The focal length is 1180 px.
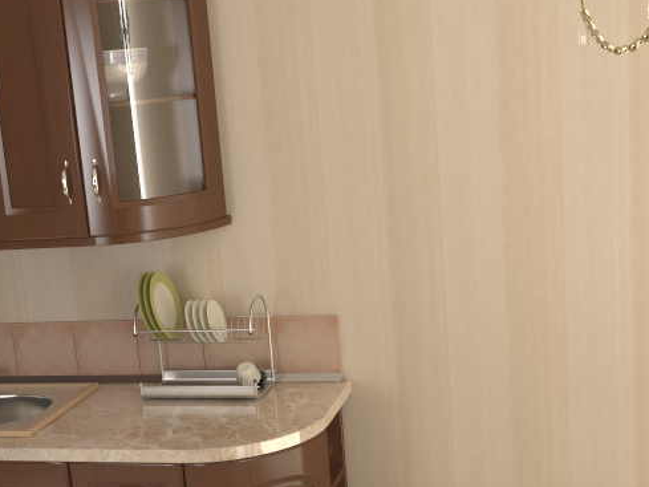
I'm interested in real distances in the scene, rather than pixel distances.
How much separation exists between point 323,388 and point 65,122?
0.99m

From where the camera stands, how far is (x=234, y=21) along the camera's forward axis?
10.5 feet

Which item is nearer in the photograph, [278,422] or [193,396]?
[278,422]

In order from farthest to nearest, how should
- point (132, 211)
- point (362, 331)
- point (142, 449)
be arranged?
point (362, 331) > point (132, 211) > point (142, 449)

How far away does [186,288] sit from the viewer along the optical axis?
3.36 m

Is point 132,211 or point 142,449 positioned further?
point 132,211

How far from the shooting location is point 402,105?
313cm

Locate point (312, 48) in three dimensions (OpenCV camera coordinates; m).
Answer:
(-0.03, -0.51, 3.16)

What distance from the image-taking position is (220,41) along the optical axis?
10.5 feet

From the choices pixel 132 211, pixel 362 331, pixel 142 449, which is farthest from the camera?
pixel 362 331

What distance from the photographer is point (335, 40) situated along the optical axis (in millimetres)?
3144

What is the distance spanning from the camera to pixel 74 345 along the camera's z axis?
346 cm

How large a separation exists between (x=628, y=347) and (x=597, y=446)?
29 centimetres

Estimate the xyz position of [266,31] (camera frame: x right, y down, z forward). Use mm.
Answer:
(-157, -562, 3177)

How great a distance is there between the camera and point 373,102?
3.15 meters

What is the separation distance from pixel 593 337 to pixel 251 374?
92 cm

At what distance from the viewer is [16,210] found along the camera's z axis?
310 cm

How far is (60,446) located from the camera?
9.42 feet

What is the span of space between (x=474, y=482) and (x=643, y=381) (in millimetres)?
533

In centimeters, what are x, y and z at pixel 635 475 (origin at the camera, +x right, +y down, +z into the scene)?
(83, 62, 316)

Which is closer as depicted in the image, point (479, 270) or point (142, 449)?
point (142, 449)

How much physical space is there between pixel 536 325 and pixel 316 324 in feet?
1.96

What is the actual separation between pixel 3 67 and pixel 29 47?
93mm
